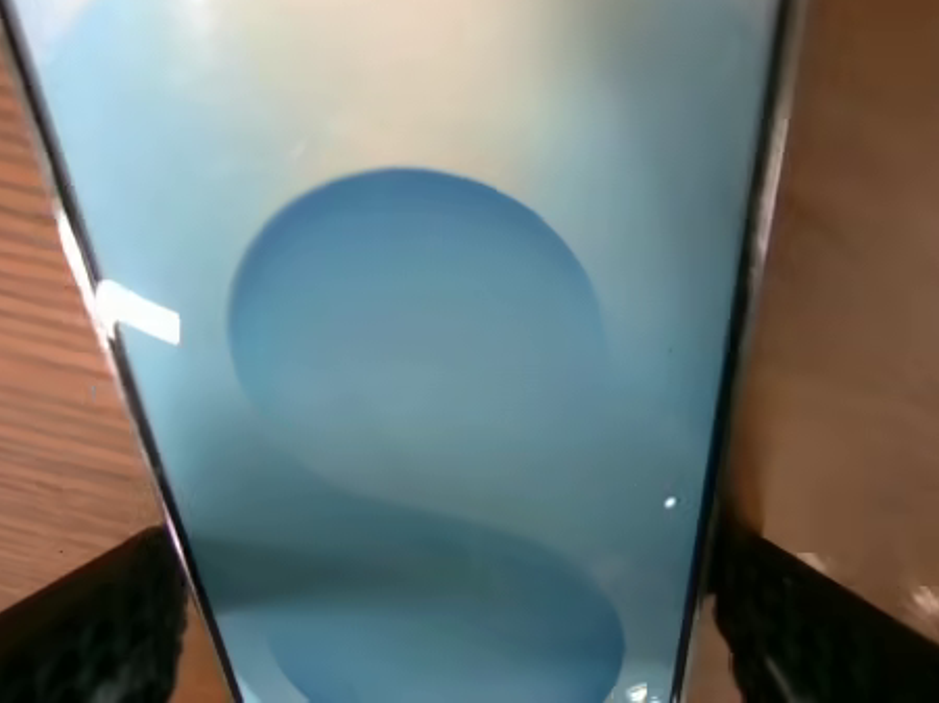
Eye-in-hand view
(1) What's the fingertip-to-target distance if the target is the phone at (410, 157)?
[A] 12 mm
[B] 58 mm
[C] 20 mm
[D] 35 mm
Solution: B
